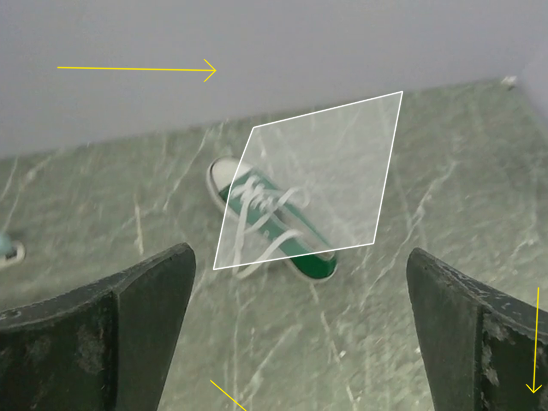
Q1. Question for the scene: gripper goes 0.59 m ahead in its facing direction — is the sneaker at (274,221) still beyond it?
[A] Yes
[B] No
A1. B

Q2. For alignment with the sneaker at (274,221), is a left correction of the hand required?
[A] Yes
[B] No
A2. A

